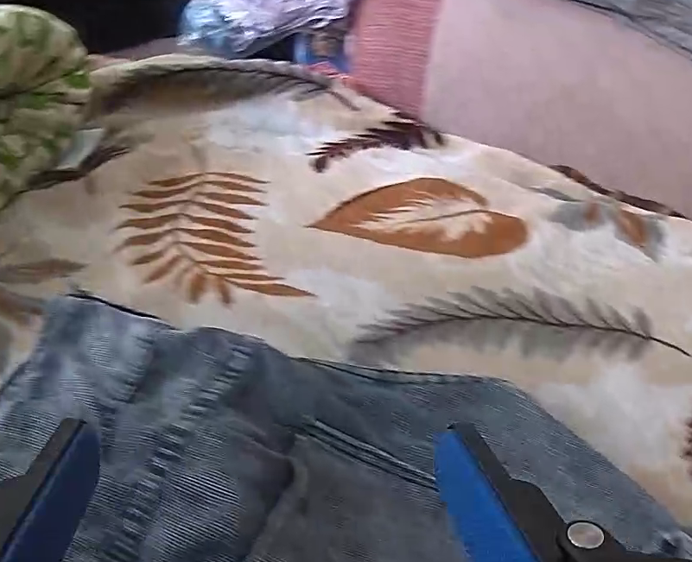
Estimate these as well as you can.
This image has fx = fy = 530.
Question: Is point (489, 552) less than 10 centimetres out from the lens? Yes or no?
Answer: Yes

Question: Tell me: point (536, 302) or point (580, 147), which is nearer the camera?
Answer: Point (536, 302)

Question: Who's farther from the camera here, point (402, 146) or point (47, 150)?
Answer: Point (402, 146)

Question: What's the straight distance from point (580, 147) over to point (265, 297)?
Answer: 37.3 centimetres

